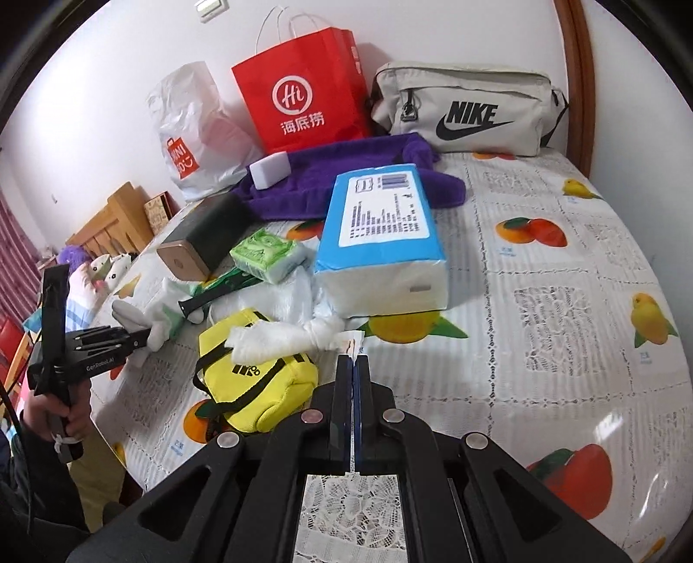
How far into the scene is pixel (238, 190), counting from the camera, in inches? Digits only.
16.5
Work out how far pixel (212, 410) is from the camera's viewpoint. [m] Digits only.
0.182
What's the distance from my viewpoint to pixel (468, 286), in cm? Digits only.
20.8
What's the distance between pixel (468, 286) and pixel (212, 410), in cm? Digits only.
23.7
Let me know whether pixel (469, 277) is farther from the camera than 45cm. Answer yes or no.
No
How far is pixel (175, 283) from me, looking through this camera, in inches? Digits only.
9.8
